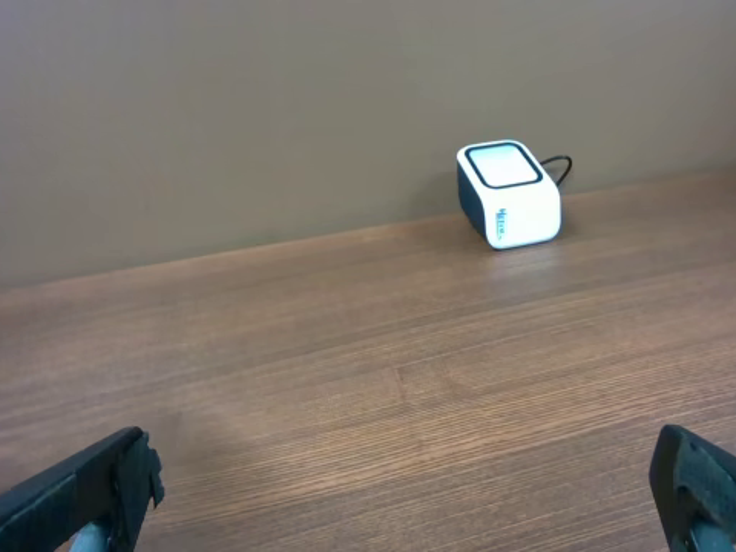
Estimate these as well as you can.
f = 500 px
Along the viewing direction, how far away is the spot at pixel [413, 302]? (Unit: centimeters) Reply in plain English.
Maybe 46.7 centimeters.
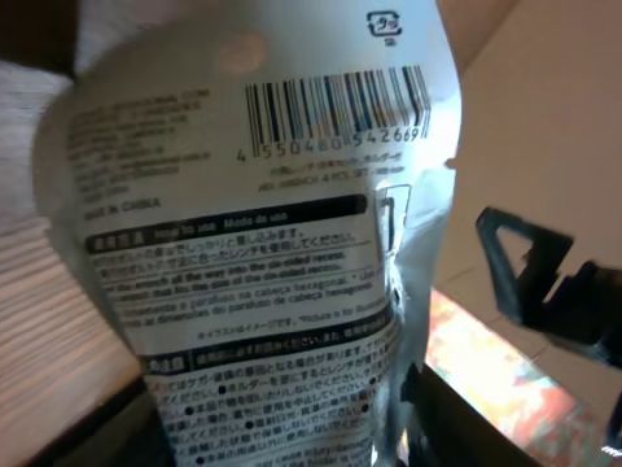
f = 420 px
Along the viewing direction, how far away is the white pouch at [263, 234]? (Unit: centimeters) Reply in plain English.
Maybe 6.6 centimeters.
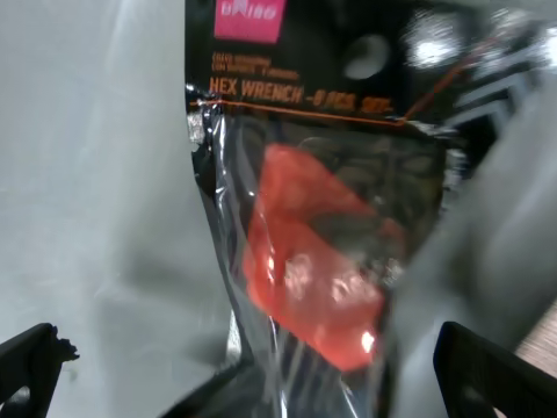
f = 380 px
Along the viewing direction, how far away is the spot at pixel [67, 389]? (Unit: centimeters) Reply in plain English.
Maybe 12.7 centimeters.
